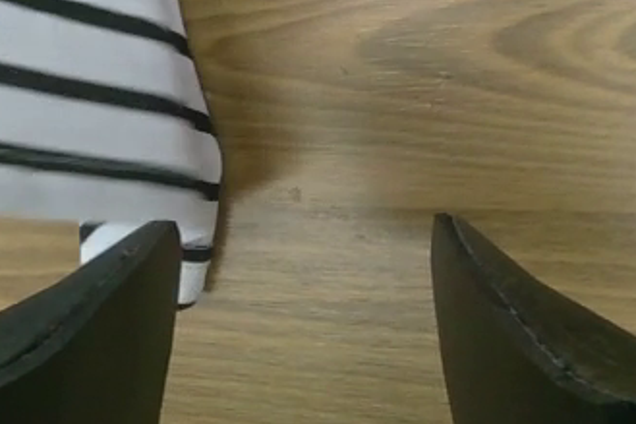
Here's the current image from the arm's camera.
the striped cloth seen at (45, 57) forward offset from the gripper tips along the tool axis (inches) ... 2.9
left or right from the fingertips to the striped cloth ... left
